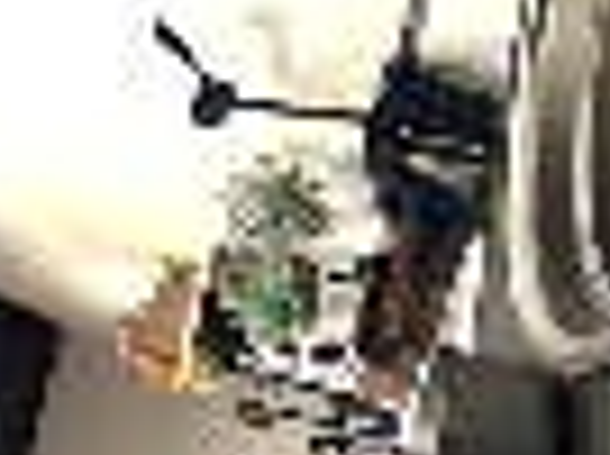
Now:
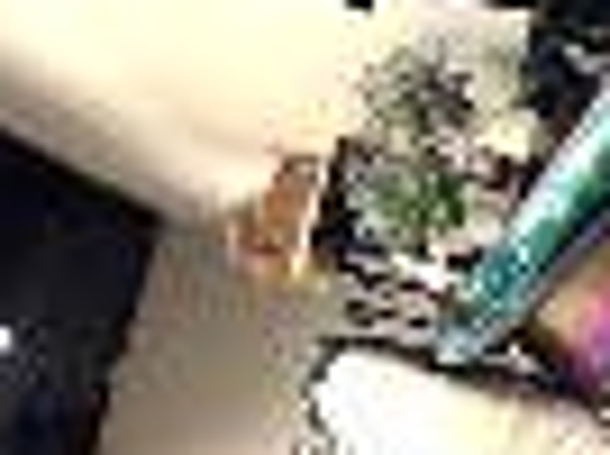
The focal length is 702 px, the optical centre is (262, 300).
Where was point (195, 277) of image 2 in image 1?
[88, 385]
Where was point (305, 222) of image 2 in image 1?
[186, 327]
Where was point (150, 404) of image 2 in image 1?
out of view
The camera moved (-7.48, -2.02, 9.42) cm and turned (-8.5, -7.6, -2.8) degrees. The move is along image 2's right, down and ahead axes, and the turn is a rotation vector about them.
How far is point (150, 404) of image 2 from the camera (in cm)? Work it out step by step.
Same point in image 1: out of view, so can't triangulate
Estimated depth ≈ 587.3 cm
